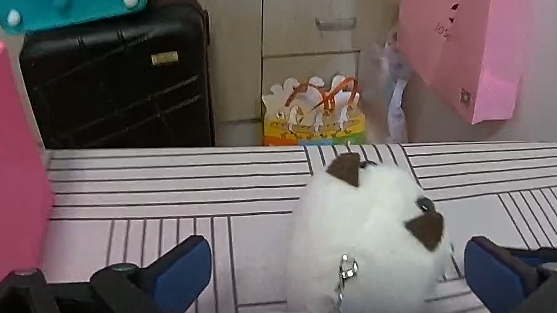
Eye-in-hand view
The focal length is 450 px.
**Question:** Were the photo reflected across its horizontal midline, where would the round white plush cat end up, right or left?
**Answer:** right

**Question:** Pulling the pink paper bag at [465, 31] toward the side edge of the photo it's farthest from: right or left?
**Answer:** left

